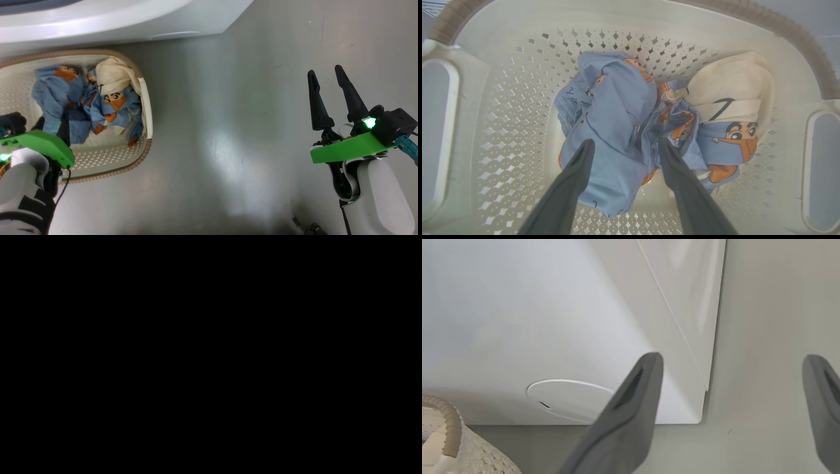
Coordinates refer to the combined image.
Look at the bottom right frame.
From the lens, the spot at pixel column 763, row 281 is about 46.3 cm away.
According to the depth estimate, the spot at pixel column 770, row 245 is 49.4 cm from the camera.
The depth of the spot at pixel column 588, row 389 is 34.1 cm.
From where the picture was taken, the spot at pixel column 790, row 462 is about 33.2 cm away.
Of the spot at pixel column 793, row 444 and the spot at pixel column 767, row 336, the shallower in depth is the spot at pixel column 793, row 444.
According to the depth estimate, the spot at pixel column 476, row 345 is 31.0 cm from the camera.
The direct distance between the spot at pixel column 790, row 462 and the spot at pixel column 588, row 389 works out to 20.1 cm.
